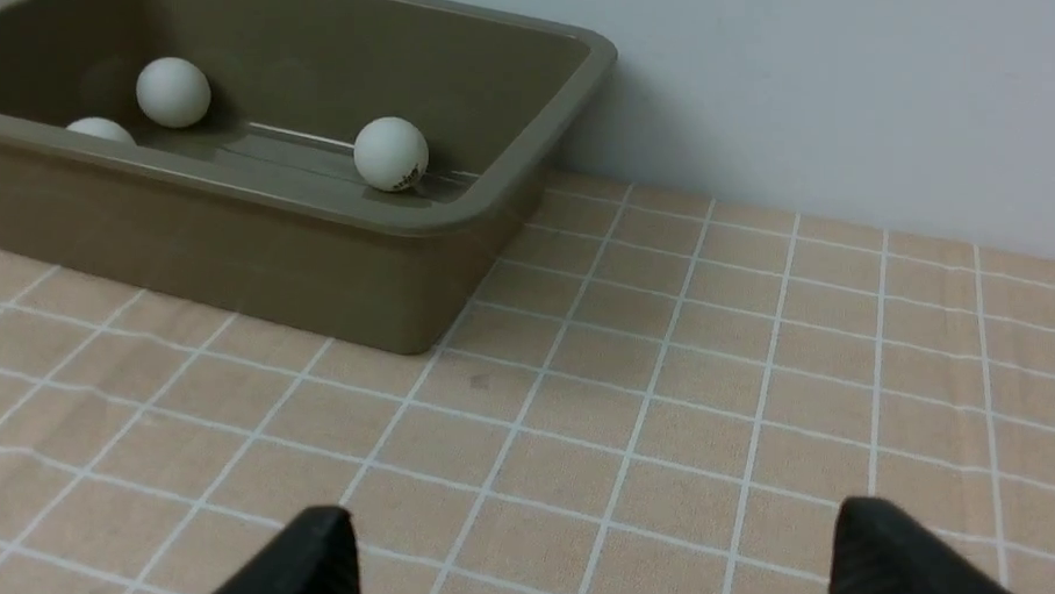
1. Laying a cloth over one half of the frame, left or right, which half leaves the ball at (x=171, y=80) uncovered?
right
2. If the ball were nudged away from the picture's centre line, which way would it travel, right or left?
left
